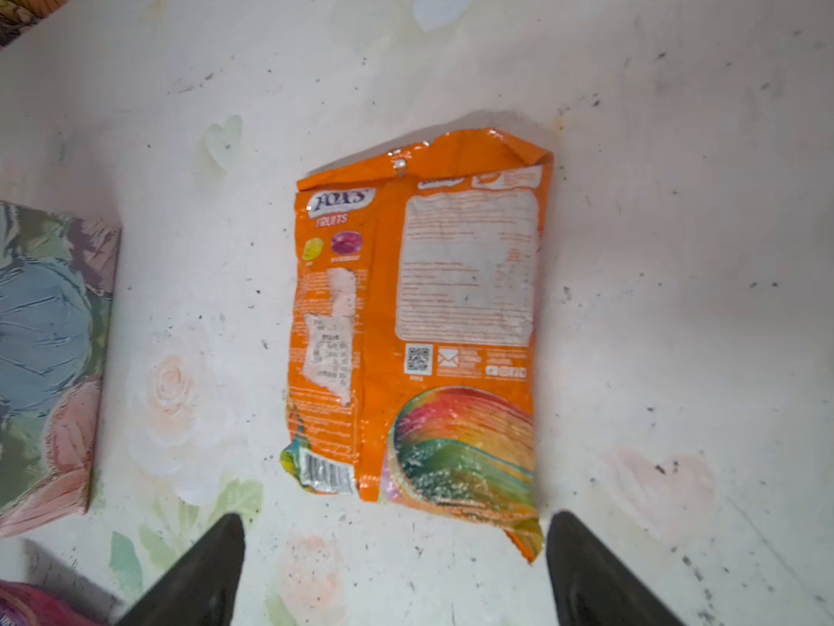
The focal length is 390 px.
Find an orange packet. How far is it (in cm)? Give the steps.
Pixel: (420, 224)
Endpoints: (290, 340), (534, 346)
Size in pixels = sqrt((534 - 290)**2 + (346 - 340)**2) = 244 px
True size ~ 11.5 cm
Distance = focal length * true size / size in pixels = 390 * 11.5 / 244 = 18.4 cm
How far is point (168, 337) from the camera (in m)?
0.269
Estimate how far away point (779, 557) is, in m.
0.136
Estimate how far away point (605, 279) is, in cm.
16.3
